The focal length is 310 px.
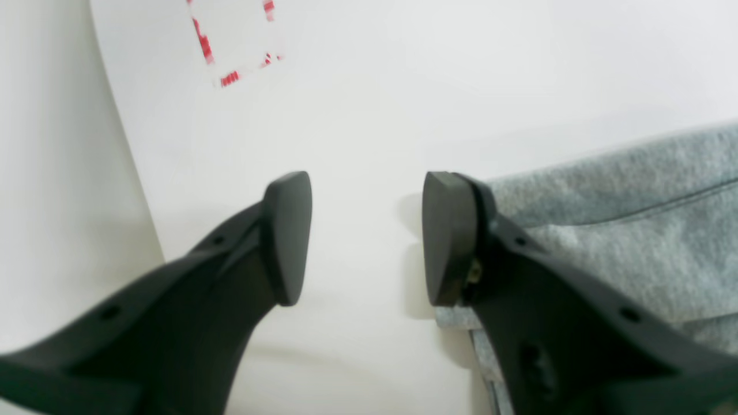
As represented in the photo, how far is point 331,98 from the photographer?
234mm

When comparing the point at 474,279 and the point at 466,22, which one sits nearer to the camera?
the point at 474,279

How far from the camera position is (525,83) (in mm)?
178

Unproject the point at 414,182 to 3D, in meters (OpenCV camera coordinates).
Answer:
(0.027, -0.020, 0.218)

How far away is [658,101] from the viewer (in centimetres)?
15.6

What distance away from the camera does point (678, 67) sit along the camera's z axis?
0.493ft

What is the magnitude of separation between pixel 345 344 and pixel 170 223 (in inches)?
9.18

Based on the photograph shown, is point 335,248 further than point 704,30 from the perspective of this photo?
Yes

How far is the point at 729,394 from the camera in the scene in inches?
1.62

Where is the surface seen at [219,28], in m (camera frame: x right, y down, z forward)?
(-0.134, -0.158, 0.269)

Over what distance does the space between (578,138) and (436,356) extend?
17.5 centimetres

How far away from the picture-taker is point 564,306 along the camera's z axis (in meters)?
0.063

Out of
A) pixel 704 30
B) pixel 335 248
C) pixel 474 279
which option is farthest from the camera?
pixel 335 248

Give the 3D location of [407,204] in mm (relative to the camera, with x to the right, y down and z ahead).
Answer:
(23, -5, 223)

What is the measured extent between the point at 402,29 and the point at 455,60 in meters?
0.042

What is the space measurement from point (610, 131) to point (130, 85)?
1.422 feet

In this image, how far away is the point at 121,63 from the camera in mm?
334

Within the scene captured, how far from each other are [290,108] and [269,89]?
0.026 m

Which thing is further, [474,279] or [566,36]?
[566,36]

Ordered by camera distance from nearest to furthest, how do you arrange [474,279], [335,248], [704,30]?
[474,279], [704,30], [335,248]

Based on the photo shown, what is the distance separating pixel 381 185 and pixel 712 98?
0.181 m

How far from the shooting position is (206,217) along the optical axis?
31.6 cm

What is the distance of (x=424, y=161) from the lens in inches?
8.36
